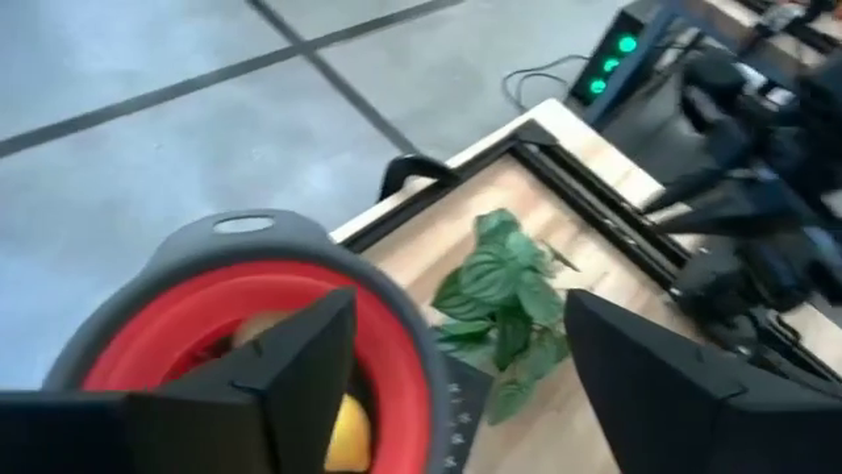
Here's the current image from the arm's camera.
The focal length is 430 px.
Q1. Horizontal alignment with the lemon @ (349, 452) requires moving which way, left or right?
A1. left

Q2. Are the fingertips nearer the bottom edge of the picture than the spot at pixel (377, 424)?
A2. no

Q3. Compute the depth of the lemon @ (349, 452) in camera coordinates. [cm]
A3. 24.9 cm

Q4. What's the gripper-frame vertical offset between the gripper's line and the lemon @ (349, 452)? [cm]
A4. down by 14.6 cm

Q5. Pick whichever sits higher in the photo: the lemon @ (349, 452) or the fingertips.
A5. the fingertips

